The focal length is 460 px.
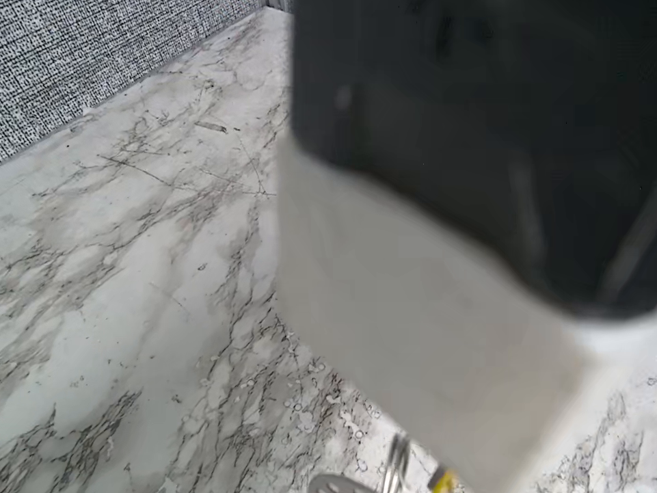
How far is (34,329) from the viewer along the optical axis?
1.268 ft

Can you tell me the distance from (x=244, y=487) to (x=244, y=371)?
0.256 ft

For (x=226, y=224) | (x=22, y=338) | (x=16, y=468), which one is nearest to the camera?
(x=16, y=468)

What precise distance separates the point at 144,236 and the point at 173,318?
0.328 feet

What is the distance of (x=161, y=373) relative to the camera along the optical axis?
1.152 ft

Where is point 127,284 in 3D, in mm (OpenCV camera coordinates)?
(-168, 32, 409)

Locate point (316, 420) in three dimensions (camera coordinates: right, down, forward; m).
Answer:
(-0.006, 0.113, 0.316)

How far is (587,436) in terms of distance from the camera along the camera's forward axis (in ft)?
0.956

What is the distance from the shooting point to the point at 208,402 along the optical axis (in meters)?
0.333

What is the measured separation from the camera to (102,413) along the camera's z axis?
335 mm

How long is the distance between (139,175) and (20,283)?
148 mm

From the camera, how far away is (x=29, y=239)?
45.4 cm

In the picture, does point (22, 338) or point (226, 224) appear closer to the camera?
point (22, 338)

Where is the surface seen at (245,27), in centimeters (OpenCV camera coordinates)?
(-12.1, -31.3, 73.4)

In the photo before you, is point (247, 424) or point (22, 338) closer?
point (247, 424)

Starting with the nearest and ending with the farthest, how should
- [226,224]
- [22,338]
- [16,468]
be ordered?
[16,468], [22,338], [226,224]

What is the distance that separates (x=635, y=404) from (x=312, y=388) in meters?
0.231

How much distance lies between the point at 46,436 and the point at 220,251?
18.0 cm

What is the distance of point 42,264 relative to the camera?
43.2 cm

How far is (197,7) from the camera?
0.726 m

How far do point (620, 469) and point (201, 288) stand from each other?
336 millimetres

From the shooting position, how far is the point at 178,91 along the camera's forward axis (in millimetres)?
616
